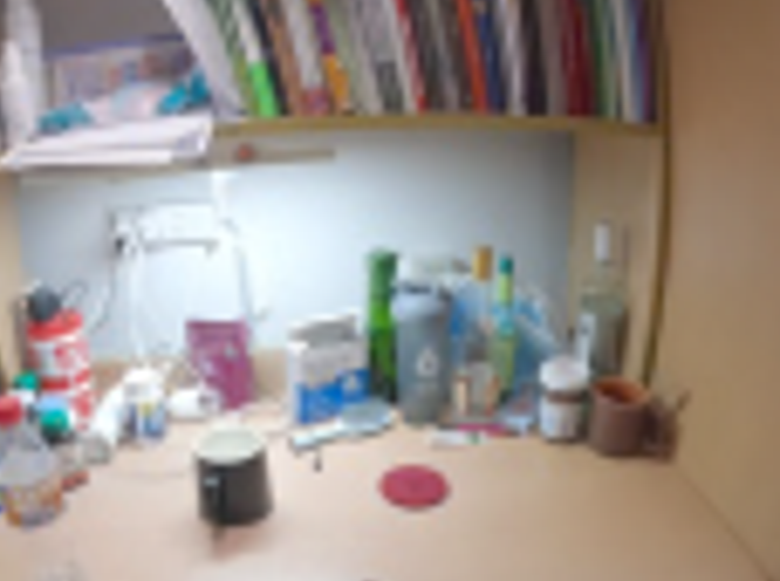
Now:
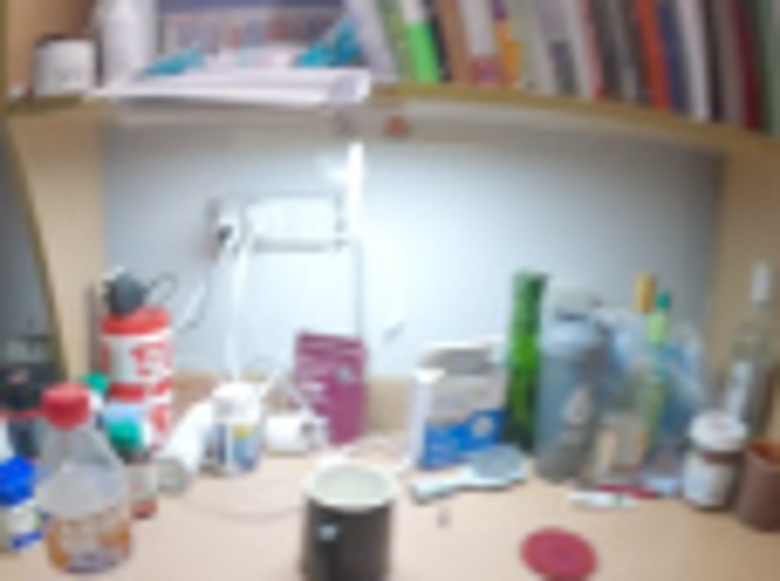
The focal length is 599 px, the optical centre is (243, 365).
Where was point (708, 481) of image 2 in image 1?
[558, 418]
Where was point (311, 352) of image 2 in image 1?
[200, 335]
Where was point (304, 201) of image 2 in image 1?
[188, 205]
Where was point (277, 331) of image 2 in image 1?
[171, 319]
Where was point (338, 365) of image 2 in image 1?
[224, 344]
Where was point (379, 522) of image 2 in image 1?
[256, 470]
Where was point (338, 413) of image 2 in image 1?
[228, 383]
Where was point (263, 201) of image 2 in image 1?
[152, 210]
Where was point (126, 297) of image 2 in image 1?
[44, 306]
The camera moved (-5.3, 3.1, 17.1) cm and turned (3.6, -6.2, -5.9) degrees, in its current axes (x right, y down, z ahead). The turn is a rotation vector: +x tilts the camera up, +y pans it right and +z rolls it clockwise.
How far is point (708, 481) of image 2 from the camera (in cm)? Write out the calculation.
Same point in image 1: (558, 418)
Lens distortion: too large to triangulate
Depth by eye ≈ 58.1 cm
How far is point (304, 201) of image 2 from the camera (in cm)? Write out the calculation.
Same point in image 1: (188, 205)
Lens distortion: small
With the camera's turn undone = (188, 205) rotated by (-3.6, 6.2, 5.9) degrees = (268, 244)
Shift in y = 244 − 201 = 43 px
Pixels from centre = 244 − 365 = -121 px
Depth = (focal length × move down − pixels from centre × move ahead) ÷ shift = (599 × 3.1 − (-121) × 17.1) ÷ 43 = (1856.9 − (-2069.1)) ÷ 43 = 3926 ÷ 43 = 91.3 cm
